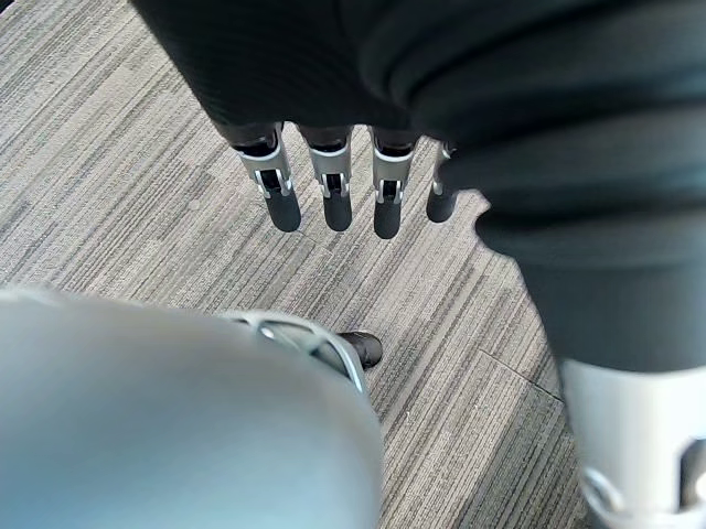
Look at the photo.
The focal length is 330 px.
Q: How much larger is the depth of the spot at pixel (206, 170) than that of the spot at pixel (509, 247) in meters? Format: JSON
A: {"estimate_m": 0.501}
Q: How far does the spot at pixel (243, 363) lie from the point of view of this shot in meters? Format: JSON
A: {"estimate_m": 0.136}
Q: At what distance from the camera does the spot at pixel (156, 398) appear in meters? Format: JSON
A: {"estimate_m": 0.107}
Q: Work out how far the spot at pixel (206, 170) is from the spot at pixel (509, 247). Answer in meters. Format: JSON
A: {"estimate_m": 0.602}
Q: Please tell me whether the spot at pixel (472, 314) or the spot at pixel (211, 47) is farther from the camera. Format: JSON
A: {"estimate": "spot at pixel (472, 314)"}
